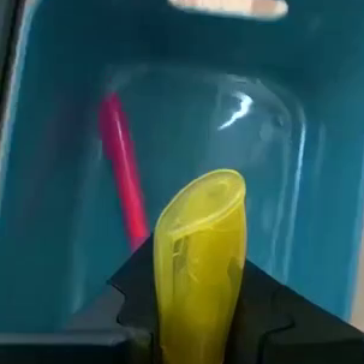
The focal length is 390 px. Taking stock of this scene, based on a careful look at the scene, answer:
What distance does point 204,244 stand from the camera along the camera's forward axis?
0.063 meters

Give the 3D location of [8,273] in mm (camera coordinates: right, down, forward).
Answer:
(-65, 34, 141)

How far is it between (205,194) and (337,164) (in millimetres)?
135

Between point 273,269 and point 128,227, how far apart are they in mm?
80

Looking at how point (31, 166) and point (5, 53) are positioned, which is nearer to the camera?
point (31, 166)

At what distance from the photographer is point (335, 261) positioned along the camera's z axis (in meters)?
0.173

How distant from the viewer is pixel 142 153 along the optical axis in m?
0.208

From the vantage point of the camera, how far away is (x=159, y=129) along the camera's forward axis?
0.685 ft

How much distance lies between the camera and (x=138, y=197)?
201 mm

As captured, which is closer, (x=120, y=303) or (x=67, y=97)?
(x=120, y=303)

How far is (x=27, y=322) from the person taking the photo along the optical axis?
0.162 m

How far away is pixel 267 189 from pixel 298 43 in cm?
7.4

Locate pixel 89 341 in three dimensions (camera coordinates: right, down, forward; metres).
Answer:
(-0.008, 0.014, 0.034)

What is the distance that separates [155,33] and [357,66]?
88 millimetres

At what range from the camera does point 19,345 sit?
0.033 metres

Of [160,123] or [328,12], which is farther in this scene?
[160,123]

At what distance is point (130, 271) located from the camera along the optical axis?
3.10 inches

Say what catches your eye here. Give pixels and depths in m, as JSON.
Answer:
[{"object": "barrel", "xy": [194, 304], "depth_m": 0.066}, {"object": "yellow marker", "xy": [199, 250], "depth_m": 0.063}]
